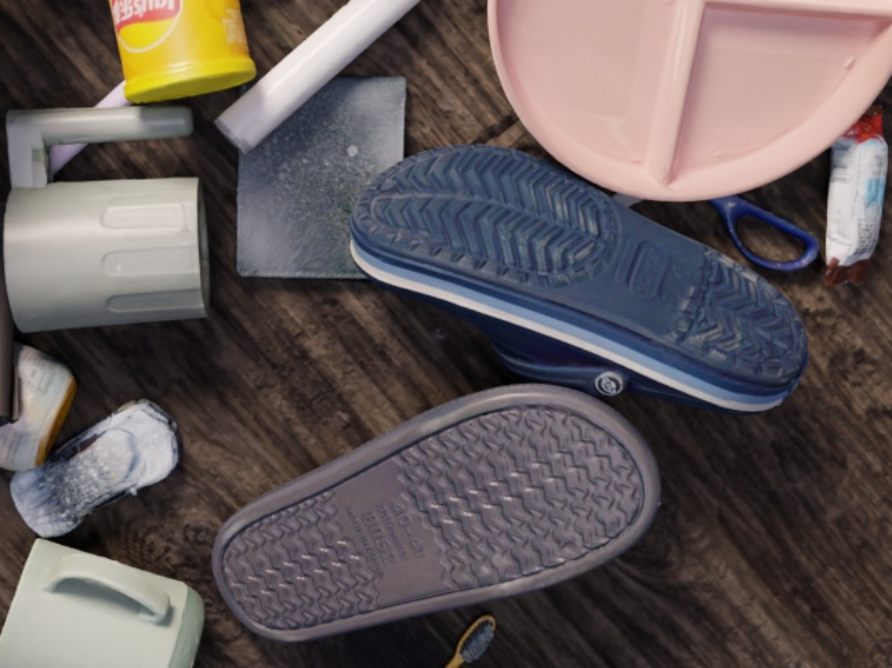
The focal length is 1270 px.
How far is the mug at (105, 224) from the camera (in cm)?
70.1
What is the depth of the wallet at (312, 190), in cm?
73.1
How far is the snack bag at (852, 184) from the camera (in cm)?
72.2
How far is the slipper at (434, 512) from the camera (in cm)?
72.6
